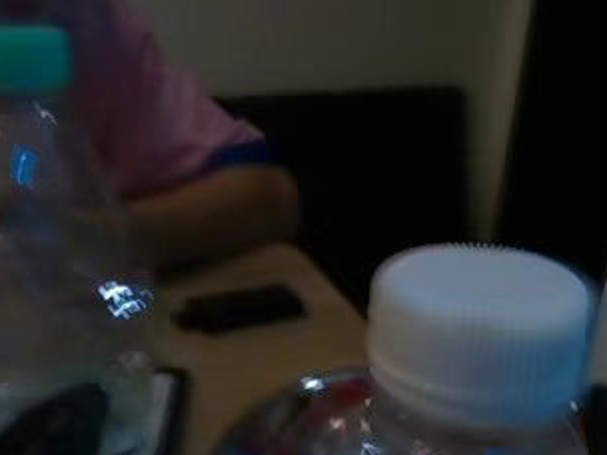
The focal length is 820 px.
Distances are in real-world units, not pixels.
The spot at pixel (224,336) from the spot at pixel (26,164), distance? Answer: 31.2 centimeters
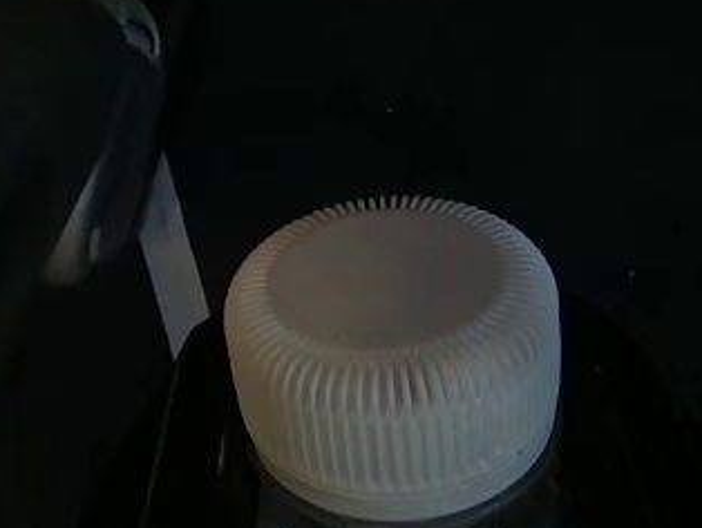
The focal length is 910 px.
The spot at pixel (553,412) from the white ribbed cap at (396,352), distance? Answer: 1.6 centimeters
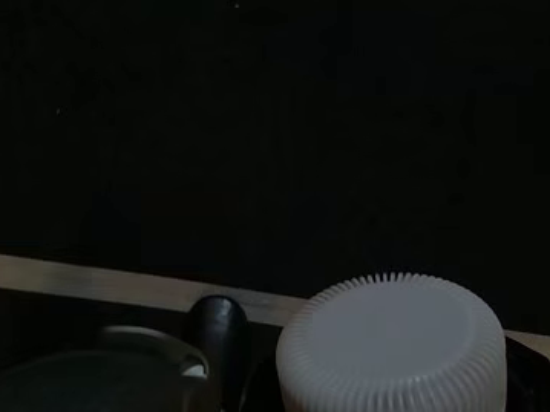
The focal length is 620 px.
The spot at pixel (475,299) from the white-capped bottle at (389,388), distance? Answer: 2.0 centimeters
